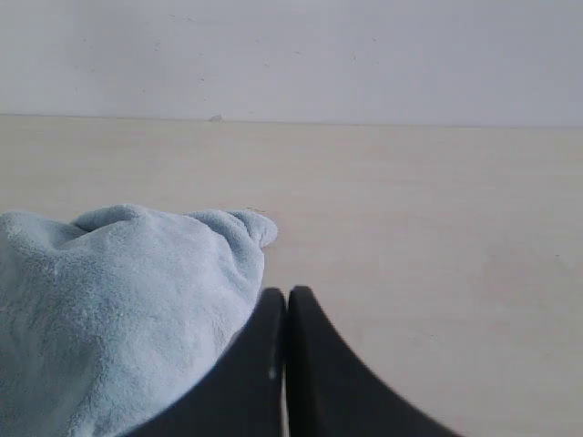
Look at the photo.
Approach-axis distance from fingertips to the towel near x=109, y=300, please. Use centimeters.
12.0
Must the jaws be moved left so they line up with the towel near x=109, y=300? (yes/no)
Yes.
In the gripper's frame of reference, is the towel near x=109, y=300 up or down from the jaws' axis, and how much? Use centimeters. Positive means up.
-7.1
